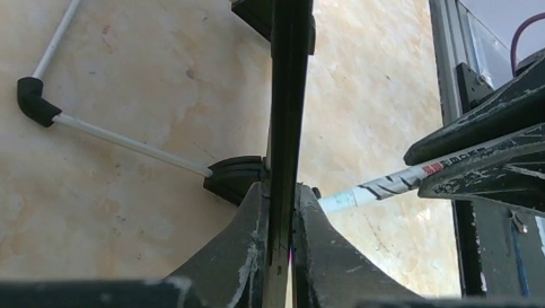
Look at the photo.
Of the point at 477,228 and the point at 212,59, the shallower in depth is the point at 212,59.
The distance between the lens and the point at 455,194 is 22 centimetres.
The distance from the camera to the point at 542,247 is 50 centimetres.
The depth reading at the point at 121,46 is 28 centimetres.
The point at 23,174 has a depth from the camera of 21 centimetres.
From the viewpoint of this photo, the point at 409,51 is 56 centimetres away.
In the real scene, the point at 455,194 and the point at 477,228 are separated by 25 centimetres, point to point.
